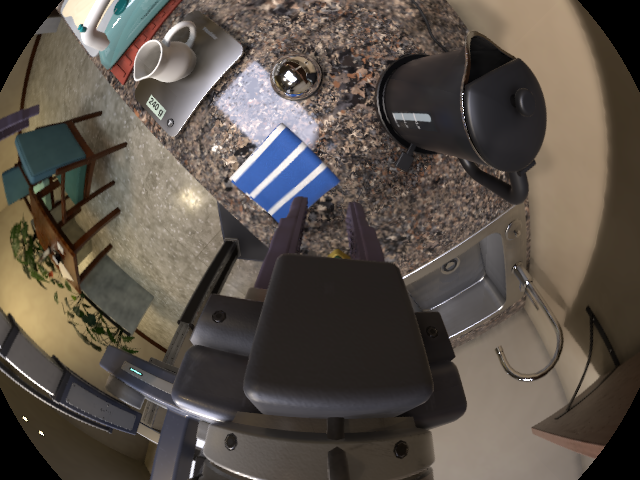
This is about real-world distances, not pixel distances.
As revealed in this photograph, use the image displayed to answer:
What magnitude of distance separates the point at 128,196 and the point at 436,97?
224.4 centimetres

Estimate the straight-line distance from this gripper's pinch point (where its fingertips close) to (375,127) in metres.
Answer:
0.24

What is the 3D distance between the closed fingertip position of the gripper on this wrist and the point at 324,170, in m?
0.22

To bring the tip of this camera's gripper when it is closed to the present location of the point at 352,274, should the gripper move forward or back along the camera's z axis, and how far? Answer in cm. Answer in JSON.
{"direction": "back", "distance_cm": 12.0}

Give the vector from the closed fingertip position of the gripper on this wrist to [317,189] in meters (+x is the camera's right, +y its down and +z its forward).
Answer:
(-0.010, -0.068, 0.216)

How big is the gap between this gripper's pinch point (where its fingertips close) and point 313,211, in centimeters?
25.3

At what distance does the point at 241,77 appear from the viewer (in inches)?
10.63

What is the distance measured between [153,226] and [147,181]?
0.45m

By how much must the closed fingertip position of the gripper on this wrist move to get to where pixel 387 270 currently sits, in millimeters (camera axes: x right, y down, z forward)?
(10, 32, -118)

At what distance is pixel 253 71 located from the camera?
0.27 m

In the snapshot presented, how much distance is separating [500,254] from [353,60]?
0.65 meters

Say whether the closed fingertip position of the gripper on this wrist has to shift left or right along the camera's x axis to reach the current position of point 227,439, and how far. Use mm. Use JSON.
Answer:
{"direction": "left", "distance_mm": 24}

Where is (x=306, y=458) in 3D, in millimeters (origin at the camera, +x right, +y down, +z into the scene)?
(-2, 36, 21)

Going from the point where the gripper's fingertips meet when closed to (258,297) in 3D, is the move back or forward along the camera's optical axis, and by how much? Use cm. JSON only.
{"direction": "back", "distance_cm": 9.3}

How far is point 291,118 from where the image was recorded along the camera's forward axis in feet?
1.04

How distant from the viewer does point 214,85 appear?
0.26 m

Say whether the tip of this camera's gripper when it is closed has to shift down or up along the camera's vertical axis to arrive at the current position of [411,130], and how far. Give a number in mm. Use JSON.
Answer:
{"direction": "up", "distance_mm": 120}

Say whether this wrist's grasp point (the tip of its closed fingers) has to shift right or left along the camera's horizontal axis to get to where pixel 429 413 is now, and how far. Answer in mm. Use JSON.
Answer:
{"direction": "right", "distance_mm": 22}

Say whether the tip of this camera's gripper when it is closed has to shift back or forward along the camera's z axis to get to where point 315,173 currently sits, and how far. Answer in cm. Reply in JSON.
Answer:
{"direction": "forward", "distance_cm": 20.0}

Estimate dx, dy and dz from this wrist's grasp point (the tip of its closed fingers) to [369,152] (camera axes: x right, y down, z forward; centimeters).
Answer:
(8.1, -12.9, 17.9)
